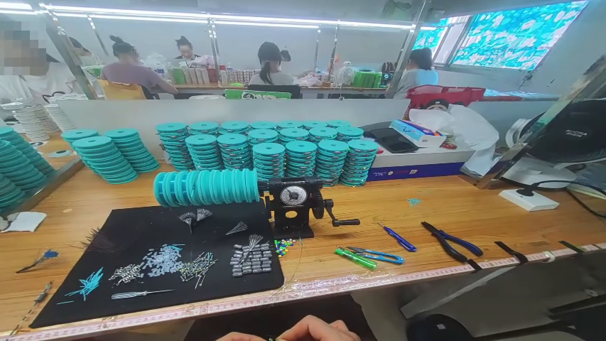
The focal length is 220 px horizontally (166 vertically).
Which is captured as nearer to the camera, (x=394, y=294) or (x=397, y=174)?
(x=397, y=174)

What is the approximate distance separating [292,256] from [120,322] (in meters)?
0.284

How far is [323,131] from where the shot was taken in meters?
0.651

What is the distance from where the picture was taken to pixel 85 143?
20.60 inches

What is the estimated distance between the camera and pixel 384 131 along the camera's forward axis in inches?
48.43

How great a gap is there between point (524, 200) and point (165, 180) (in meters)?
0.896

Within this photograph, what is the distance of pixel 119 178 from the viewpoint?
0.597m

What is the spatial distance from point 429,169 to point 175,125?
789 mm

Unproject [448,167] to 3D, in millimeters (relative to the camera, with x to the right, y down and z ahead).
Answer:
(467, -8, 763)

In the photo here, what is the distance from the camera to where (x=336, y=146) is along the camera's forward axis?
60.1 centimetres

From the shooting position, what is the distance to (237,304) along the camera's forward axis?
12.46 inches

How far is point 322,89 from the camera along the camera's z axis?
8.502ft

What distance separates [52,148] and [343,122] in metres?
1.072

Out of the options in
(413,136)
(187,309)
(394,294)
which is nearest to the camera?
(187,309)

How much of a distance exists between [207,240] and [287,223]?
17.1 centimetres

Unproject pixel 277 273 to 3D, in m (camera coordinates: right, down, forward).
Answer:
(-0.046, 0.243, 0.372)

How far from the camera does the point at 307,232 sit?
18.11 inches

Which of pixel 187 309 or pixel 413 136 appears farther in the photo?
pixel 413 136

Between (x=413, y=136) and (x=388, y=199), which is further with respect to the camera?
(x=413, y=136)

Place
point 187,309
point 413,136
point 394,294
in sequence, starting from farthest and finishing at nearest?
point 394,294 → point 413,136 → point 187,309

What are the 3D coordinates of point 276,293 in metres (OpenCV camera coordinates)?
(-0.043, 0.267, 0.339)

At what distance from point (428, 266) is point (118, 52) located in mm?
2450

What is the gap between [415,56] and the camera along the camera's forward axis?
2.445 m
